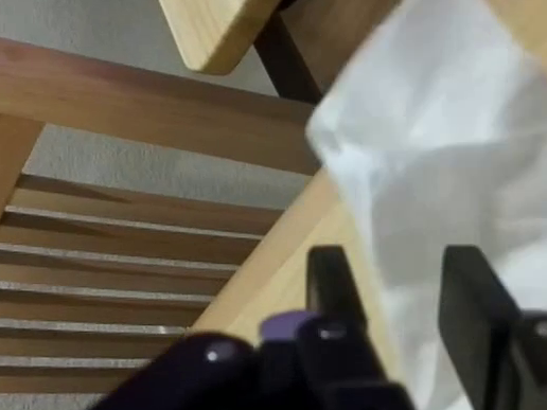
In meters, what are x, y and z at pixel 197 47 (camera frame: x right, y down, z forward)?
(-0.039, -0.082, 0.405)

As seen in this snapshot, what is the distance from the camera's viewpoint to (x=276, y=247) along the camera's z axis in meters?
0.353

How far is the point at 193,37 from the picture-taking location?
408 millimetres

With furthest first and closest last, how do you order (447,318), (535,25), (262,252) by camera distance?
(262,252)
(535,25)
(447,318)

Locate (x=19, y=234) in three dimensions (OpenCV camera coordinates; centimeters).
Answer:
(-18.3, 2.2, 55.7)

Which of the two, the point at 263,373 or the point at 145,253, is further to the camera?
the point at 145,253

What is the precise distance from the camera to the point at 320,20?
5.222 feet

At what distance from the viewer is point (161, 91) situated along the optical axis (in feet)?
1.539

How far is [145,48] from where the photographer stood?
4.334 ft

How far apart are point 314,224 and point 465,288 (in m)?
0.182

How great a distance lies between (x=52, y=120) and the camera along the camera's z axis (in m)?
0.457

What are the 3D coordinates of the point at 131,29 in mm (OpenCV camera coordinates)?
(-242, -300, 1334)

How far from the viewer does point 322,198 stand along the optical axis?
32.9cm

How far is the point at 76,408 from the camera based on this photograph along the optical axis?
31.30 inches

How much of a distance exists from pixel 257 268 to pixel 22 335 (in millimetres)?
349

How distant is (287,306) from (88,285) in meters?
0.318

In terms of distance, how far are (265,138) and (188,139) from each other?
0.171ft

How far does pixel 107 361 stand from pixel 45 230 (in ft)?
0.669

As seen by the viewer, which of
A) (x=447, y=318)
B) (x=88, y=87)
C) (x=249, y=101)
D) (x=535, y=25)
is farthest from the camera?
(x=249, y=101)

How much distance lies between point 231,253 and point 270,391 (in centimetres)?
52.9

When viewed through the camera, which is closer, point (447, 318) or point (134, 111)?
point (447, 318)

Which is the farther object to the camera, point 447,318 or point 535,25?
point 535,25

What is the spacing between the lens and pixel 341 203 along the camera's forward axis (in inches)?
12.46
